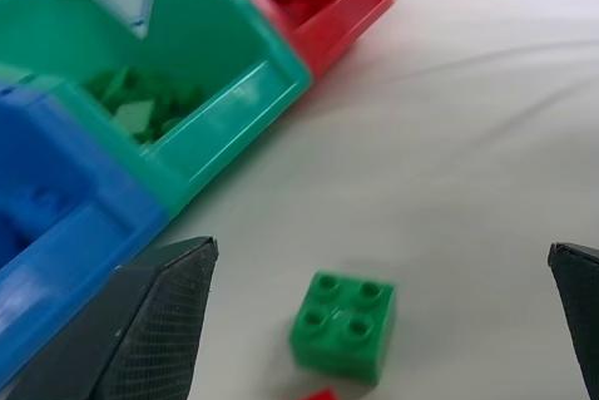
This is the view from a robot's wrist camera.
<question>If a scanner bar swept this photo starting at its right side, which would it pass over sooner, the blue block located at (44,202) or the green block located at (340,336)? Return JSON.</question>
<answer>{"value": "the green block"}</answer>
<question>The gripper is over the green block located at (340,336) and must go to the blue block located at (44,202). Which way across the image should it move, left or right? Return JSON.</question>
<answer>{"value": "left"}</answer>
